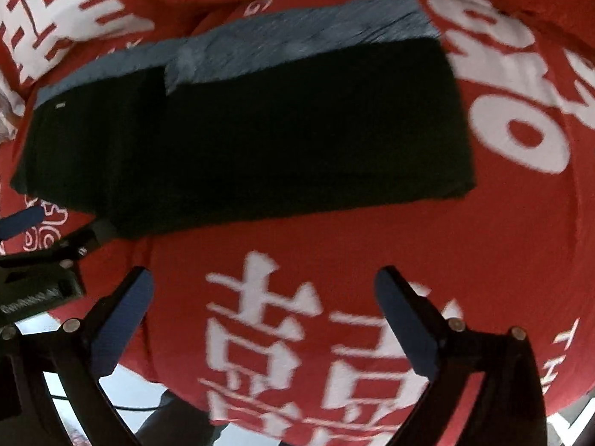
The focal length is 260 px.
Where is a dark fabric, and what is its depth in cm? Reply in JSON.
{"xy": [363, 124], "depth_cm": 15.8}
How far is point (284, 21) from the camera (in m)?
0.182
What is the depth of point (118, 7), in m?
0.216
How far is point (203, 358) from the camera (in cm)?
20.3
